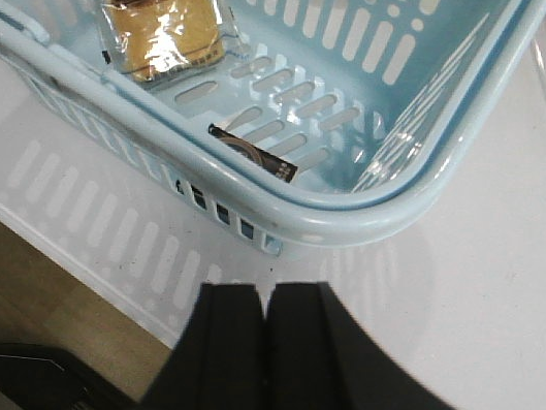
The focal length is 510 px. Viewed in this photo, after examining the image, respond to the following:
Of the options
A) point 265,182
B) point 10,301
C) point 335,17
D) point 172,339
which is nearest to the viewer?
point 265,182

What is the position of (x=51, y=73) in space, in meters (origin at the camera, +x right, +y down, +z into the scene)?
(-0.092, -0.054, 0.206)

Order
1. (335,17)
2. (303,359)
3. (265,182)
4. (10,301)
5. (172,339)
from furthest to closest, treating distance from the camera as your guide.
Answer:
(10,301)
(335,17)
(172,339)
(265,182)
(303,359)

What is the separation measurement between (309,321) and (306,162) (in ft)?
0.995

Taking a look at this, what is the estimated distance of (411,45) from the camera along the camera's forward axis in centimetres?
36.2

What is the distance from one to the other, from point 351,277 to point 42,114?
273mm

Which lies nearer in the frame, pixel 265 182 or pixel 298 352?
pixel 298 352

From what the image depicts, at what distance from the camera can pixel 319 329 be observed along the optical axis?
9.7cm

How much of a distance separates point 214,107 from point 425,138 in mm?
232

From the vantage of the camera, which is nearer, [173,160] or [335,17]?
[173,160]

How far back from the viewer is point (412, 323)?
370 millimetres

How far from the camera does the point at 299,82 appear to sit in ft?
1.394

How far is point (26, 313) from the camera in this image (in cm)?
110.6

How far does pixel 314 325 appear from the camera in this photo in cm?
9.9

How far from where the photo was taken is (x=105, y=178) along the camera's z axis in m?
0.387

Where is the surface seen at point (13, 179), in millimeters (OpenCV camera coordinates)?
(-196, -20, 380)

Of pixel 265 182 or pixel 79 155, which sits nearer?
pixel 265 182

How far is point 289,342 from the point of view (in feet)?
0.307

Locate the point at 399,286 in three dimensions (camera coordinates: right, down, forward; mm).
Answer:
(92, 59, 378)

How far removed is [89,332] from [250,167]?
102.8 cm

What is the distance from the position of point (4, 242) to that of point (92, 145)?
0.903 meters

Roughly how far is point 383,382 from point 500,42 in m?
0.200

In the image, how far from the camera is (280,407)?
7.7 centimetres
